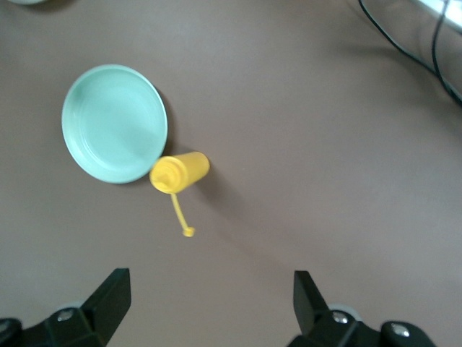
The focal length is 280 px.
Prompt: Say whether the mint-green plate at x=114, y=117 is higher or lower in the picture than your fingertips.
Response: higher

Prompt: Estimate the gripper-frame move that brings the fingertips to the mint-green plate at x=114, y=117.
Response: left 198 mm, up 122 mm, forward 352 mm

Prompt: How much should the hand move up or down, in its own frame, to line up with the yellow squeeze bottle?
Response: up 40 mm

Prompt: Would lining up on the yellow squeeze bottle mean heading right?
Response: no

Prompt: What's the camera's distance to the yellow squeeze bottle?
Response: 344 mm

